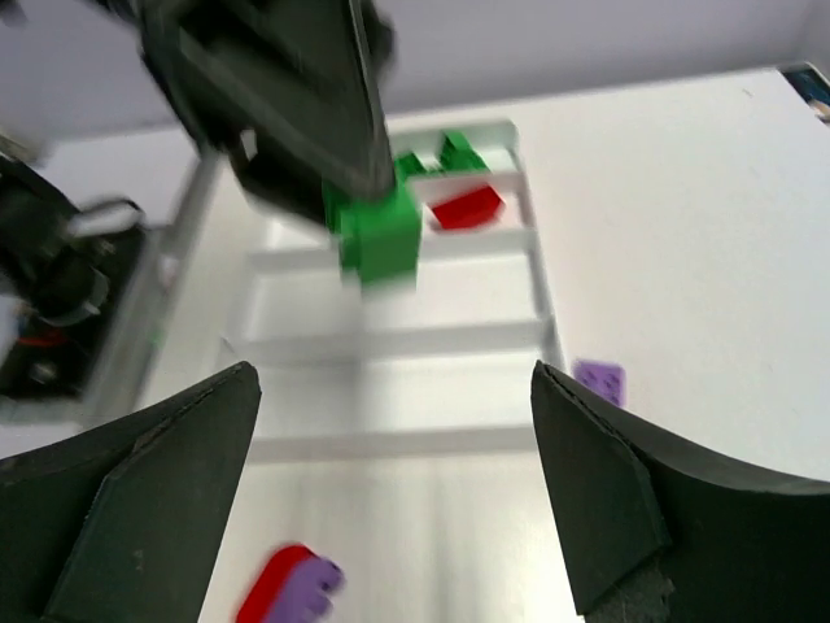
A gripper heading camera-left to come level with the red lego at (474, 208) halts here. Which error is this, overshot or stopped short?

overshot

Of the purple lego at (603, 377) or the red lego at (474, 208), which one would someone be wrong to call the one on the left in this photo?

the purple lego

Which side of the gripper, from the camera's view, would a correct description put the purple lego at (603, 377) on, left or right?

right

